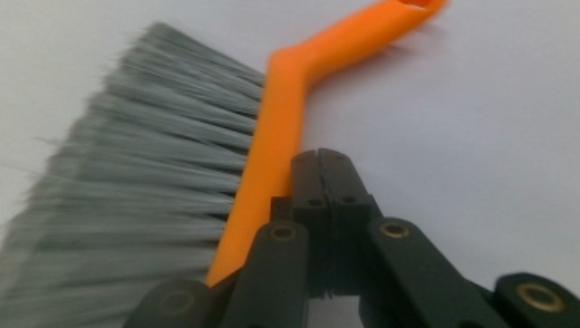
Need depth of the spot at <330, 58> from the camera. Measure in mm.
147 mm

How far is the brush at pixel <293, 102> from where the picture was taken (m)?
0.124 m

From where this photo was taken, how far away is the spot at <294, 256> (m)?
0.064 m

